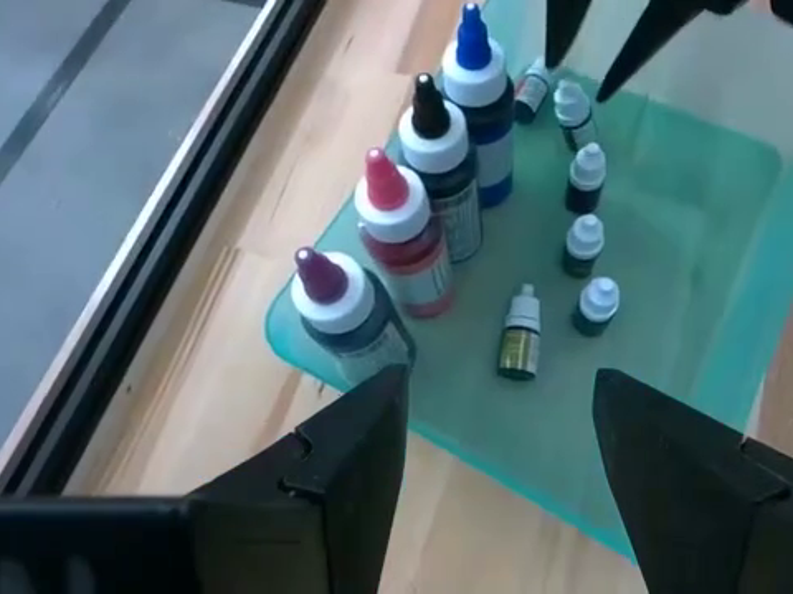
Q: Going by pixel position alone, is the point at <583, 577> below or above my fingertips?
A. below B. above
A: A
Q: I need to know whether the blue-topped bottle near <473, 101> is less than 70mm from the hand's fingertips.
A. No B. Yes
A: A
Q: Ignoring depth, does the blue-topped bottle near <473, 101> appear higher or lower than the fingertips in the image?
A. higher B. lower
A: A
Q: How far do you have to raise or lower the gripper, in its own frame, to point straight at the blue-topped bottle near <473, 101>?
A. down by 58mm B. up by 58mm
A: B
